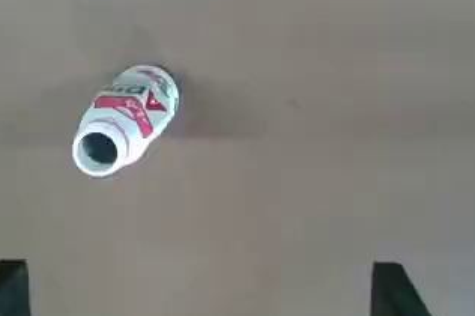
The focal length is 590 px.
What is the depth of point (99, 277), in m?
0.645
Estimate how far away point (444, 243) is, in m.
0.622
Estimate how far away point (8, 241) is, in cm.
64.2
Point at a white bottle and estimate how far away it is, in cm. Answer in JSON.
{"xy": [131, 113], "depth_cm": 45.6}
